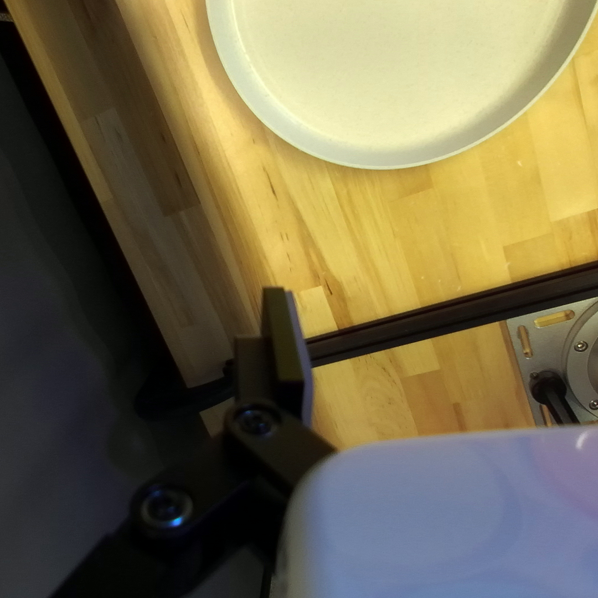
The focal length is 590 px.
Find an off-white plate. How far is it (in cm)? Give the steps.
Location: (384, 82)
Opposite edges: (233, 84), (549, 84)
Span in the image = 549 - 233 = 316 px
Physical span ≈ 21.4 cm
Depth = focal length · physical span / span in the image = 590 · 21.4 / 316 = 40.0 cm
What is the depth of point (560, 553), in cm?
6.3
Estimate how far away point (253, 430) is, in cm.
10.1
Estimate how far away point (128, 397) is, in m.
0.66
